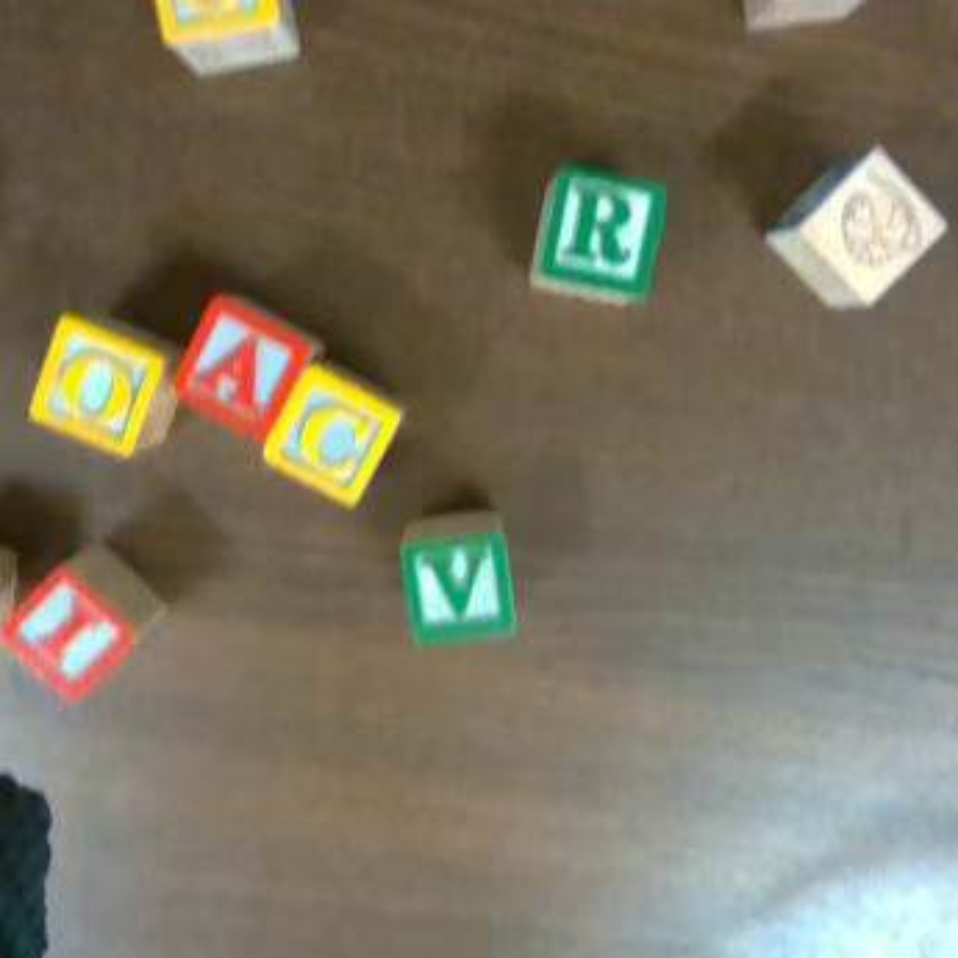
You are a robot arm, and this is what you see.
The physical width of the green-faced cube at pixel (603, 220) comes out to 32 millimeters.
From where the picture was taken, the green-faced cube at pixel (603, 220) is about 244 millimeters away.
